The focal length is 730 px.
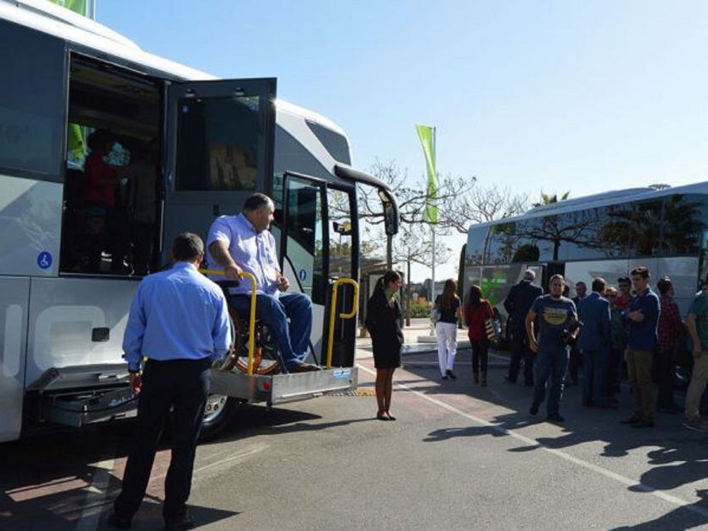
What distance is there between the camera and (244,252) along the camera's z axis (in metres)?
6.51

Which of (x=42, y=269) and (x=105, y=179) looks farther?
(x=105, y=179)

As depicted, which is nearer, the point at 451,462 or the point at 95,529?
the point at 95,529

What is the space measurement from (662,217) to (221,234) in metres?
10.3

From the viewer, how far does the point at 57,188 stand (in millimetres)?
6116

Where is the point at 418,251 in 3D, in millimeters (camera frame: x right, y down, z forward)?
(3662, -789, 41214)

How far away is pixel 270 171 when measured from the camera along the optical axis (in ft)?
22.4

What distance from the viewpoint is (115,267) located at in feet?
24.1

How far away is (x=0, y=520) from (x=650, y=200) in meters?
12.7

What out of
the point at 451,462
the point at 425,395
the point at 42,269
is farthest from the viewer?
the point at 425,395

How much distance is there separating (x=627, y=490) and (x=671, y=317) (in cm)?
470

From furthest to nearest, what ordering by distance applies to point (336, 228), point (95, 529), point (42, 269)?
point (336, 228) → point (42, 269) → point (95, 529)

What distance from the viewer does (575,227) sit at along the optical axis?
16492mm

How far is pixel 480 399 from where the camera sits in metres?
11.3

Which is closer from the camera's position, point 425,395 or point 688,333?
point 688,333

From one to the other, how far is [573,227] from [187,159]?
11387 mm

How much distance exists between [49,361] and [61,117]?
202 cm

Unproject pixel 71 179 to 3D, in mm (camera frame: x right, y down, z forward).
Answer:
(-2753, -833, 7149)

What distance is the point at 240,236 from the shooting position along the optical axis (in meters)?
6.53

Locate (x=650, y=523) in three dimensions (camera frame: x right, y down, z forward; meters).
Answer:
(2.17, 1.90, 5.30)

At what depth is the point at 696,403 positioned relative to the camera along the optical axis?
9.24 m

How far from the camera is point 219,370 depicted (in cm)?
646

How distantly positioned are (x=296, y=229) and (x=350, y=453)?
254cm
